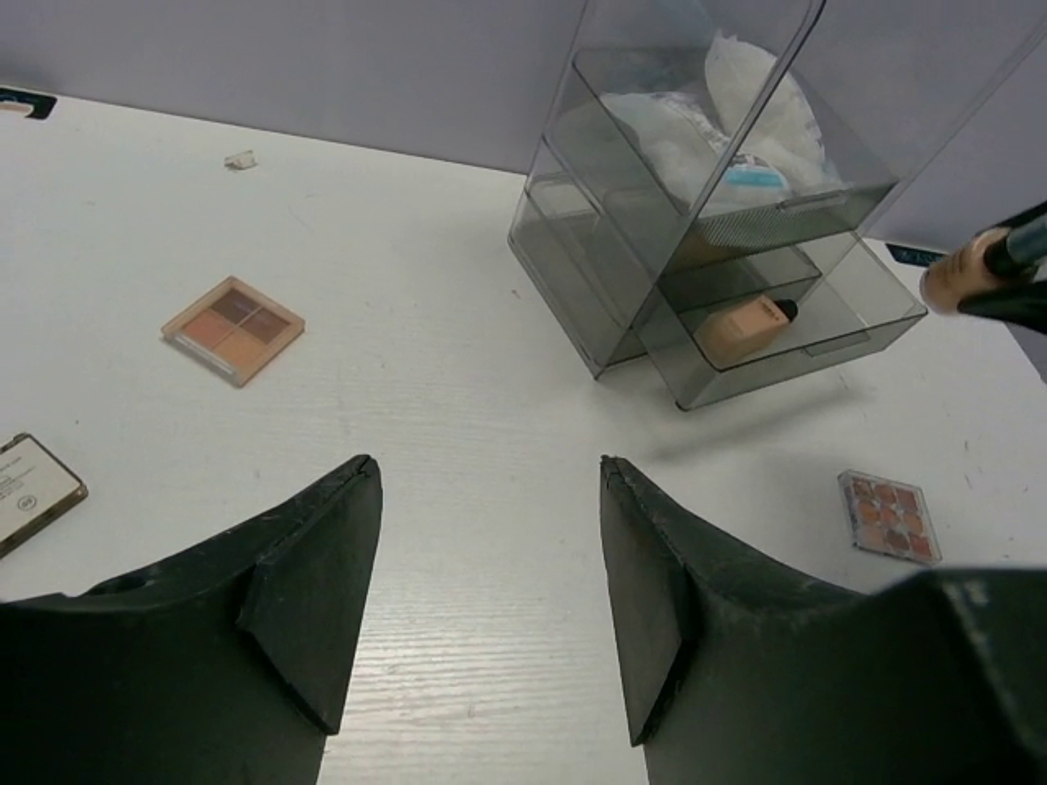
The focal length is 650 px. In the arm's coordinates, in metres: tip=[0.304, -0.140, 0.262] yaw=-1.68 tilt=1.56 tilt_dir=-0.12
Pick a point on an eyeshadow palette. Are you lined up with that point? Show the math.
Eyeshadow palette: at (234, 327)
Spot straight below the gripper: (366, 714)
Error right in the picture ≈ -0.127 m
Error up in the picture ≈ 0.239 m
Picture right, in the arm's axes = (cos(yaw), sin(yaw)) = (cos(-1.68), sin(-1.68)) = (-0.109, -0.994)
Picture up, in the arm's axes = (-sin(yaw), cos(yaw)) = (0.994, -0.109)
Move = error right · picture right + error up · picture up = -0.127 · (-0.109, -0.994) + 0.239 · (0.994, -0.109) = (0.251, 0.100) m
Goal = tip + move = (0.304, -0.140) + (0.251, 0.100) = (0.555, -0.040) m
Length of the move = √(0.251² + 0.100²) = 0.270 m
Lined up (within 0.02 m)? 0.270 ≥ 0.02, so no
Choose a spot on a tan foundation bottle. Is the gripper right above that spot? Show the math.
Tan foundation bottle: at (740, 331)
Spot straight below the gripper: (366, 714)
Error right in the picture ≈ 0.220 m
Error up in the picture ≈ 0.245 m
Picture right, in the arm's axes = (cos(yaw), sin(yaw)) = (cos(-1.68), sin(-1.68)) = (-0.109, -0.994)
Picture up, in the arm's axes = (-sin(yaw), cos(yaw)) = (0.994, -0.109)
Move = error right · picture right + error up · picture up = 0.220 · (-0.109, -0.994) + 0.245 · (0.994, -0.109) = (0.220, -0.245) m
Goal = tip + move = (0.304, -0.140) + (0.220, -0.245) = (0.524, -0.385) m
Length of the move = √(0.220² + (-0.245)²) = 0.329 m
Lined up (within 0.02 m)? 0.329 ≥ 0.02, so no
